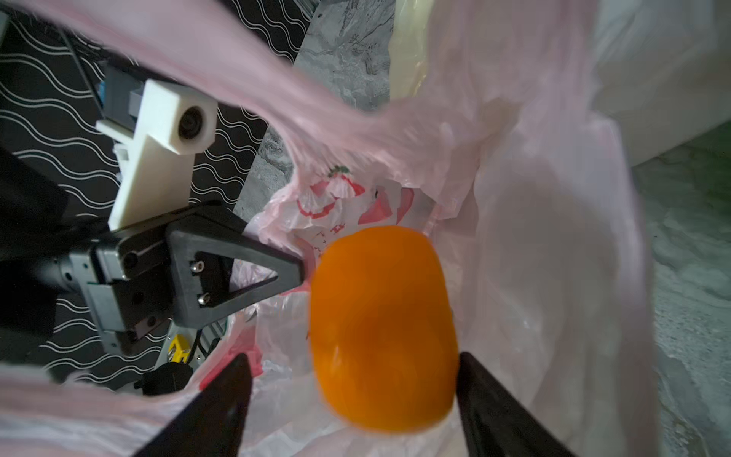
(1) Of the spot at x=200, y=114 and the spot at x=107, y=196, which has the smaller depth?
Solution: the spot at x=200, y=114
(2) the depth at the spot at x=350, y=51? No need to be exact. Spell it out.
Solution: fifty centimetres
(3) Say whether the spot at x=318, y=65 sits closer to the lens than the spot at x=442, y=374 does. True or false?
Solution: false
(4) Of the two, the spot at x=450, y=382 and the spot at x=152, y=107, which one is farther back?
Solution: the spot at x=152, y=107
(5) What is the true 3D distance from the spot at x=107, y=196 to the spot at x=200, y=114? No need to be exact. Spell it out.
Solution: fifty-two centimetres
